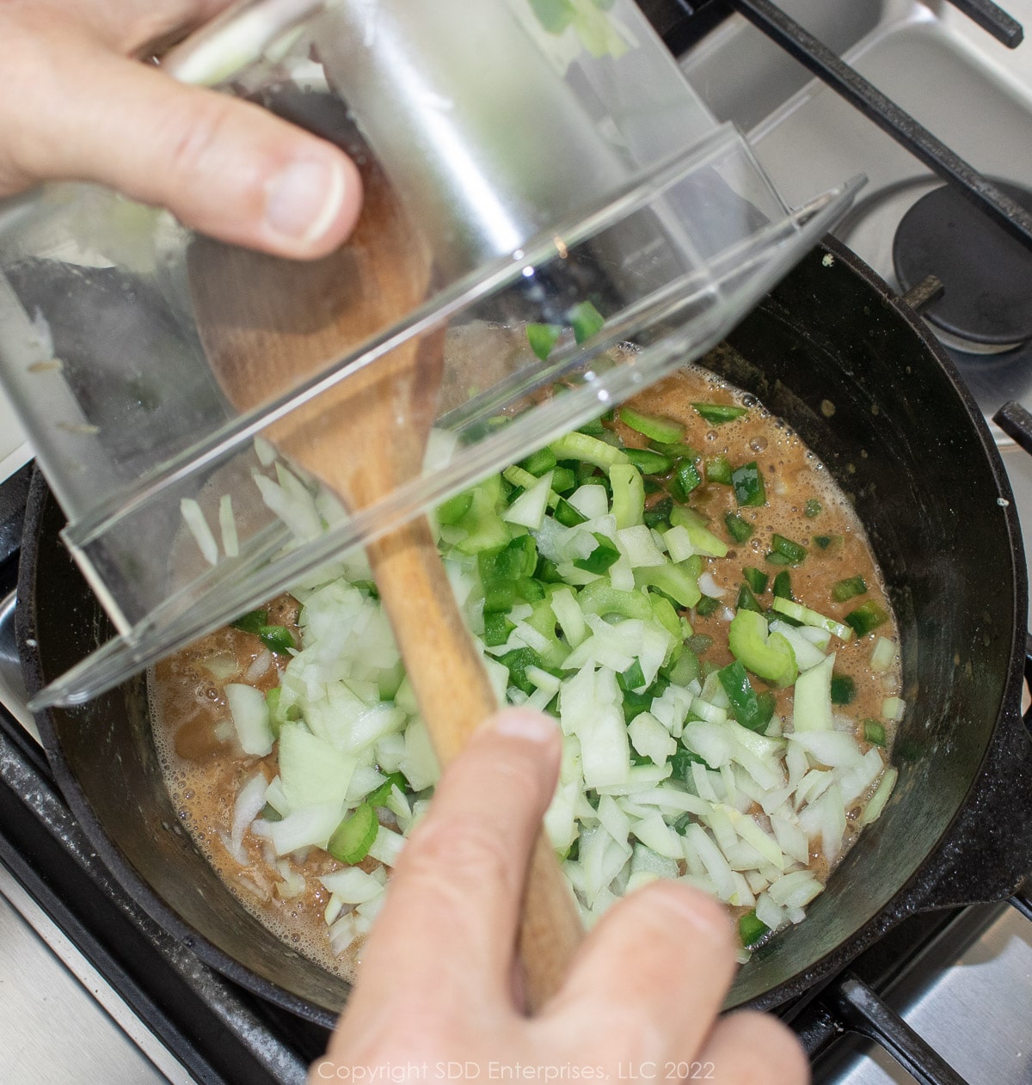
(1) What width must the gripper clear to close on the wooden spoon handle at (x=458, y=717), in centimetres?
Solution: about 1.9 centimetres
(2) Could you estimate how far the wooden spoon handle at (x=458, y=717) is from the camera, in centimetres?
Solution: about 36.3 centimetres
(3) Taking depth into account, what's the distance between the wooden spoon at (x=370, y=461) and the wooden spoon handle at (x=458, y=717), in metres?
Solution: about 0.071 metres
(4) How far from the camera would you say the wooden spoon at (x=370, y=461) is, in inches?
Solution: about 14.7 inches
